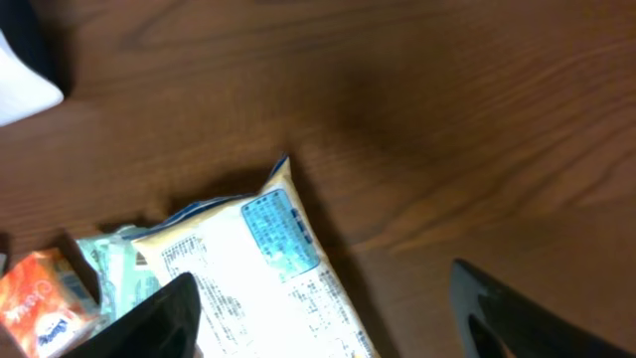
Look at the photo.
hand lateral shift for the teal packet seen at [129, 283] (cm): 14 left
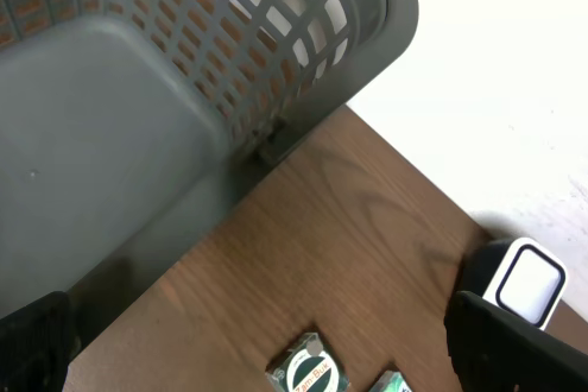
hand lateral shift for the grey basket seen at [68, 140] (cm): 18 left
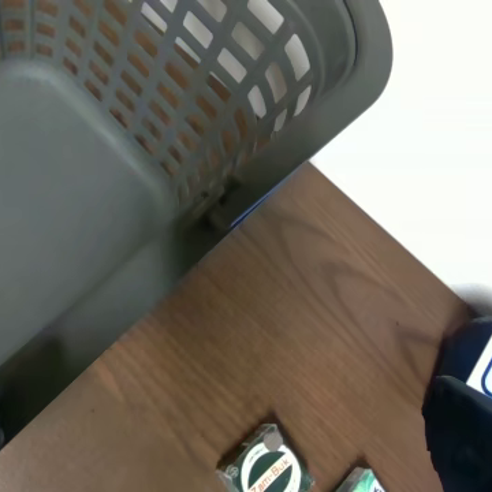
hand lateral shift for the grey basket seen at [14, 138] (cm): 17 left
